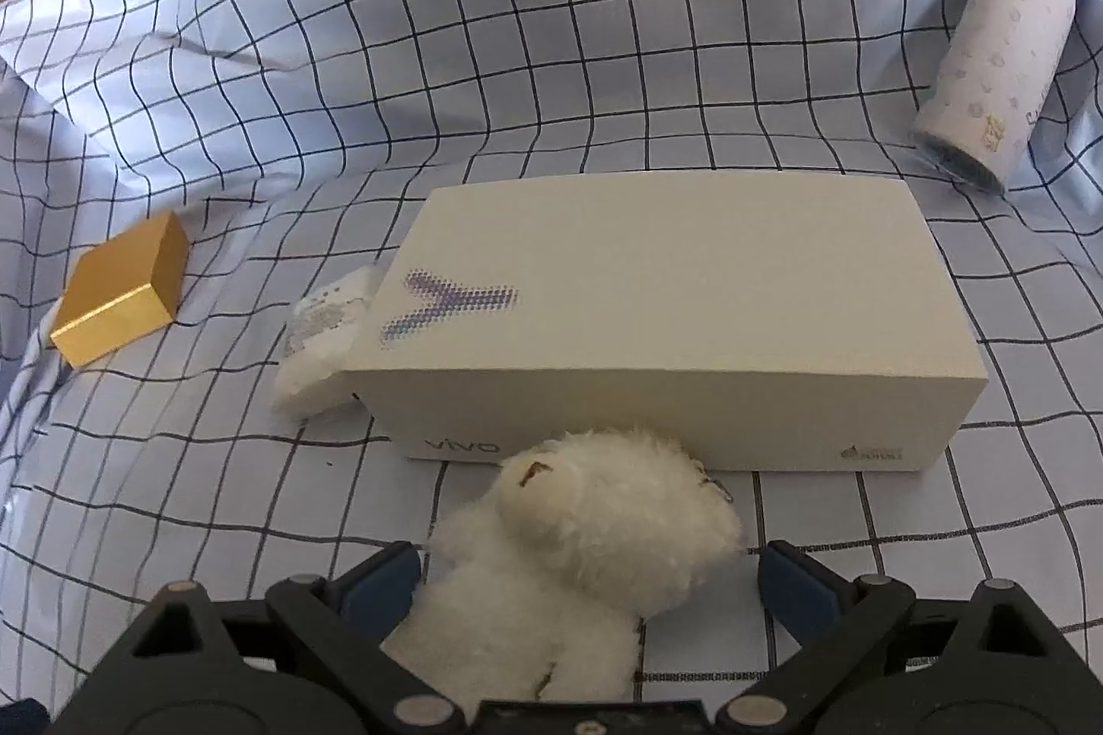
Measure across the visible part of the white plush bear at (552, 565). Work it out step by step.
Actual span ≈ 5.2 cm
Edge pixels: (469, 502), (638, 631)
Span in pixels = √((638 − 469)² + (631 − 502)²) = 213 px
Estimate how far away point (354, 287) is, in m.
0.203
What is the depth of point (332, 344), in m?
0.187
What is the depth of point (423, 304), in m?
0.155
